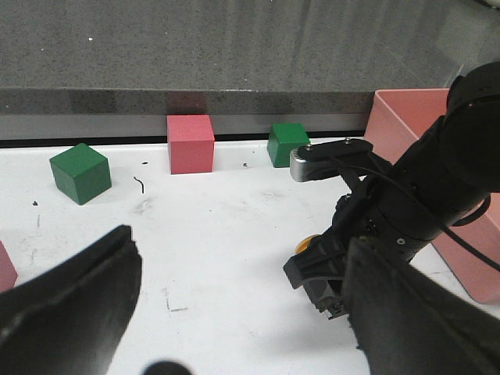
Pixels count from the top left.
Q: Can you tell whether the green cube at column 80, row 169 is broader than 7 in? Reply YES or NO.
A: NO
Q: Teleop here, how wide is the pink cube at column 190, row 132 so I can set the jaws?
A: 2.3 in wide.
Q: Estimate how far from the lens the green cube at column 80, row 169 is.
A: The green cube at column 80, row 169 sits about 18.0 in away.
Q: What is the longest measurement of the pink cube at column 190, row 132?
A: 3.2 in or so.
